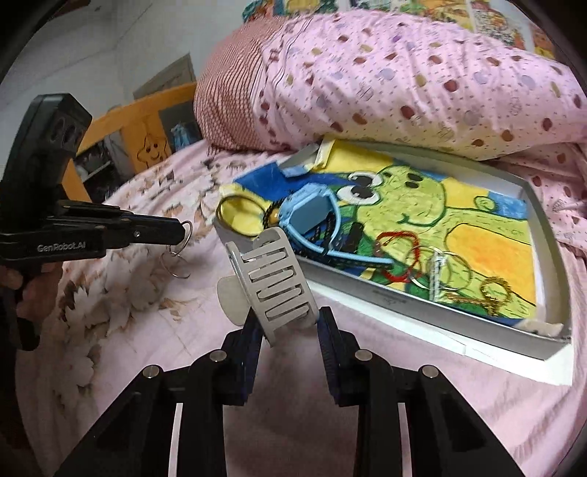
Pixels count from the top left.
the tray located at column 433, row 315 / the blue watch located at column 308, row 217 distance: 0.13 m
sensor-to-blue watch located at column 308, row 217 distance: 0.20 m
depth offset the spot at pixel column 250, row 238 relative to the tray located at column 433, row 315: 0.07 m
the spot at pixel column 277, row 312 observed depth: 0.12 m
the spot at pixel column 406, row 337/the spot at pixel column 160, row 226 closer to camera: the spot at pixel column 406, row 337
distance camera to the spot at pixel column 346, row 400: 0.07 m
